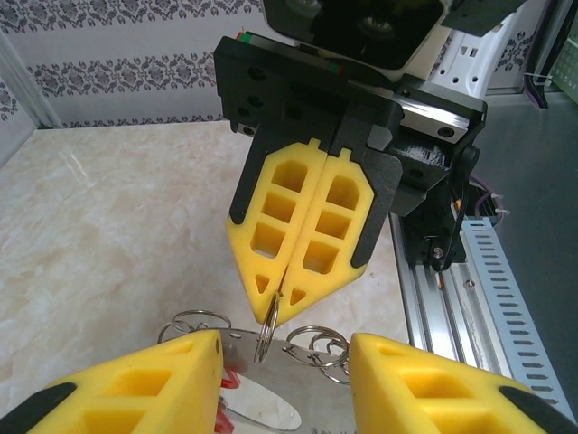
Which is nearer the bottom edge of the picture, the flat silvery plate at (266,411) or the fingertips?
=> the flat silvery plate at (266,411)
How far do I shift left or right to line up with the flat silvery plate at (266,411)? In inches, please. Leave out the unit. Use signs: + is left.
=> +0.7
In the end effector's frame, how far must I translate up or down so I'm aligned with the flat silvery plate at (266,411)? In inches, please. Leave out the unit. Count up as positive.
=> -9.7
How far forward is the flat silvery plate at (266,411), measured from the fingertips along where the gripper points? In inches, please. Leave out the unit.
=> 6.2
